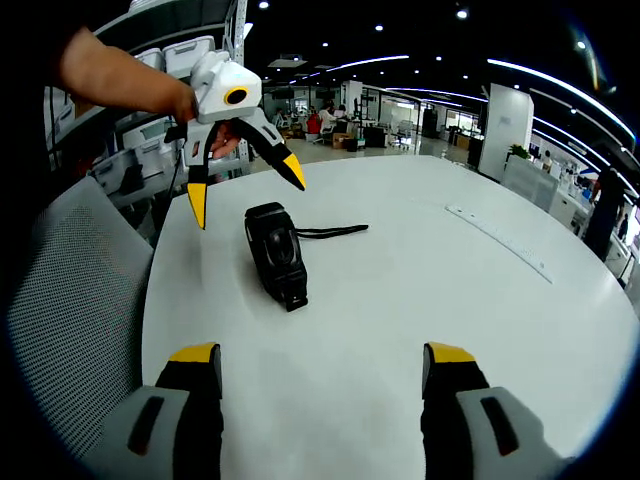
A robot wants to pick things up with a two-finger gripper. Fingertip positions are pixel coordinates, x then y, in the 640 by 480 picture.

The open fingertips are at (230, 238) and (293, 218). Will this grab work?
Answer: Yes

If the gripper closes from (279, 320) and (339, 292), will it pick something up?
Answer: No

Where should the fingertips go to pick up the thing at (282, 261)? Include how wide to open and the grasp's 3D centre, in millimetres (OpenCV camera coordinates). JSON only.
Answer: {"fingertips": [[247, 255], [302, 235]], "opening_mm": 61, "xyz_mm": [-48, -2, 209]}

